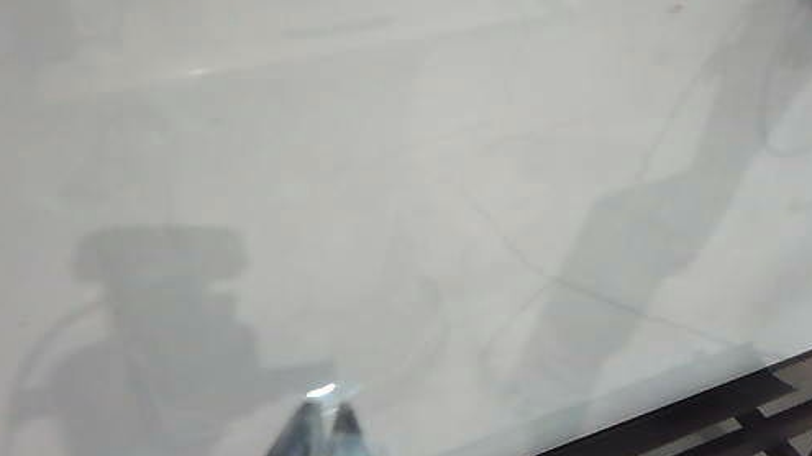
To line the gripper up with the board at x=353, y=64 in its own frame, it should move 1.9 centimeters to the left and 8.6 centimeters down.
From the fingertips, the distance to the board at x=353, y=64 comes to 32.5 centimeters.
